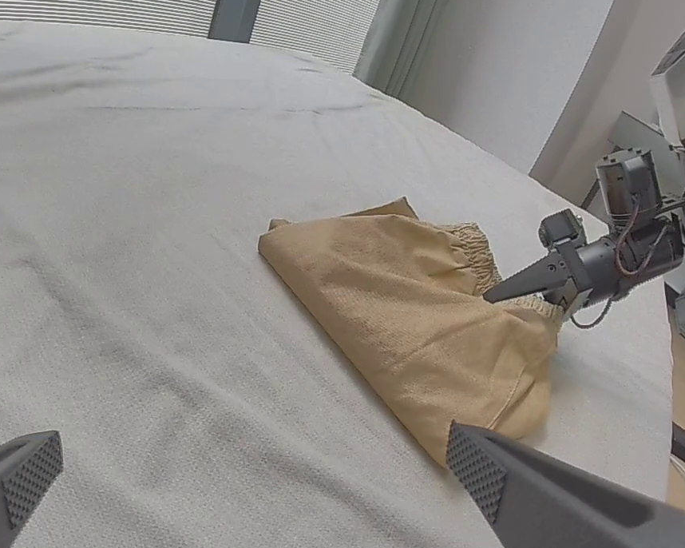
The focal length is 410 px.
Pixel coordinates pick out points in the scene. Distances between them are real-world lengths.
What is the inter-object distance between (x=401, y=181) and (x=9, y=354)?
58.3cm

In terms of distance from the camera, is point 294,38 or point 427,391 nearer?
point 427,391

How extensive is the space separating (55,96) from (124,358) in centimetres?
43.9

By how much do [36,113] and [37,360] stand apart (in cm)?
36.3

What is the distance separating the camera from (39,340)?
20.6cm

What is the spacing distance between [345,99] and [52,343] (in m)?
0.981

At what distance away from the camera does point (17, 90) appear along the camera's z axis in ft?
1.329

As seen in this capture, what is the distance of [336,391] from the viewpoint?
287 millimetres

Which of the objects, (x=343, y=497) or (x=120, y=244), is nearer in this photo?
(x=343, y=497)

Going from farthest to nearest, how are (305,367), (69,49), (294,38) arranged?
(294,38), (69,49), (305,367)

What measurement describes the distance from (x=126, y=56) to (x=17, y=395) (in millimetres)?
786

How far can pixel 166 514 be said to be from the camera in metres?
0.176

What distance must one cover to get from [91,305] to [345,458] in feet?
0.631

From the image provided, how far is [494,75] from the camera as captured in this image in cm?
190.5

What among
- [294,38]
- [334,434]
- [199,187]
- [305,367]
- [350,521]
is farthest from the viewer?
[294,38]

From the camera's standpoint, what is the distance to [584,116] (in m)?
2.212

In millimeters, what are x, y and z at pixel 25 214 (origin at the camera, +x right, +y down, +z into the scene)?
(-254, -44, 269)

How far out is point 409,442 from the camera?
0.279 metres

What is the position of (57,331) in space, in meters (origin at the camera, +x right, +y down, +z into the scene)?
(-0.174, 0.040, 0.217)

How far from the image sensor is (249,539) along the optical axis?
0.609 feet

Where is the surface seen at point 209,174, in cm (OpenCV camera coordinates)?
(-14.7, -11.1, 43.7)

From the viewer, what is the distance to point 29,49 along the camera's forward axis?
0.557m

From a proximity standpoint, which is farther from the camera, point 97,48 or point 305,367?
point 97,48
